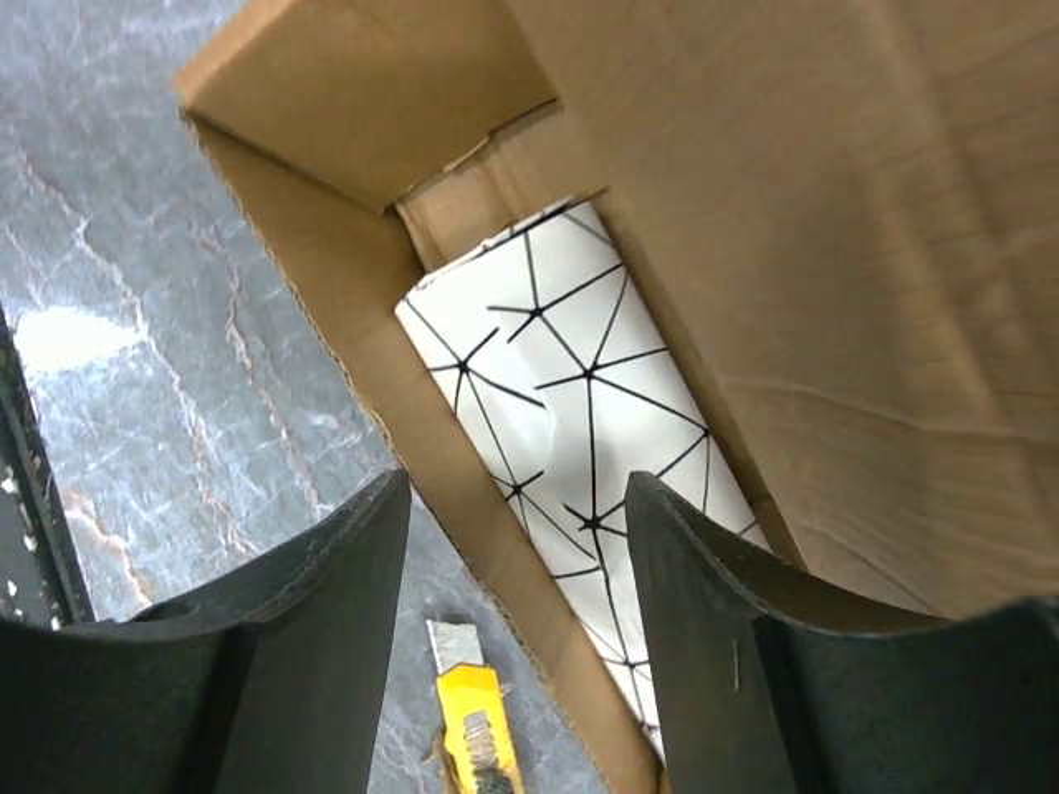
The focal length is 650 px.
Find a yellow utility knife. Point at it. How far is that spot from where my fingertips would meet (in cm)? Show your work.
Where the fingertips would meet: pixel (518, 489), depth ≈ 14.9 cm
Yellow utility knife: pixel (480, 745), depth ≈ 24.4 cm
Forward = object depth − fingertip depth = 24.4 − 14.9 = 9.5 cm
Right of the fingertips ≈ -1.6 cm
Down from the fingertips ≈ 11.1 cm
Distance = √(forward² + right² + down²) = √(9.5² + (-1.6)² + 11.1²) = 14.7 cm
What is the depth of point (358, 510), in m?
0.117
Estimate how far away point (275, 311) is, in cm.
23.4
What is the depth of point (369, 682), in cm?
11.1
